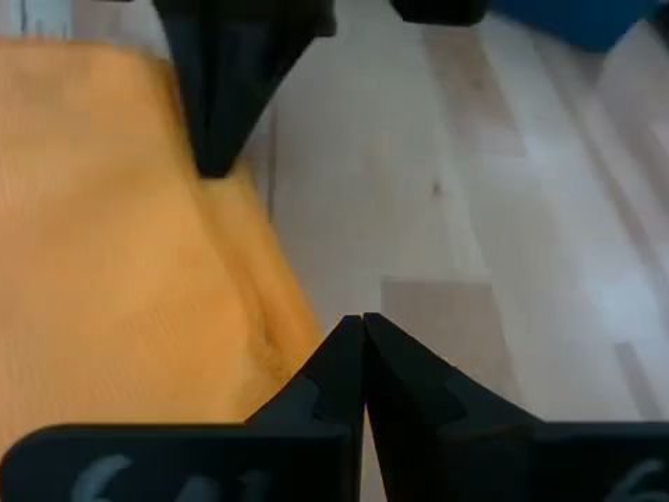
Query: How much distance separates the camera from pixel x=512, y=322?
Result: 18 centimetres
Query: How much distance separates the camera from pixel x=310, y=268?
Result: 18 centimetres
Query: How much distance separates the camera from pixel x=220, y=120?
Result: 17 centimetres
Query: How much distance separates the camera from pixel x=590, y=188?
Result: 23 centimetres
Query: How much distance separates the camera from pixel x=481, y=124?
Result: 25 centimetres
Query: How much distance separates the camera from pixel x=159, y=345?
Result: 13 centimetres
